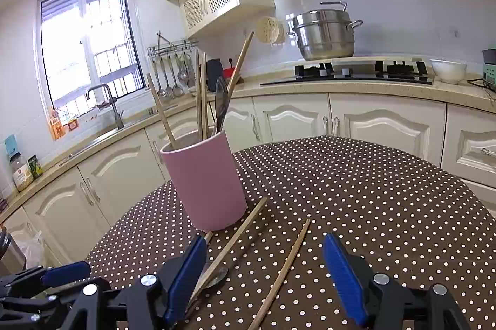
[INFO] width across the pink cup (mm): 74
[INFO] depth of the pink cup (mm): 218
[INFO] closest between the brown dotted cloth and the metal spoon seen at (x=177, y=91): brown dotted cloth
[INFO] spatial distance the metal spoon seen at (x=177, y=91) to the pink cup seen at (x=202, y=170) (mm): 1646
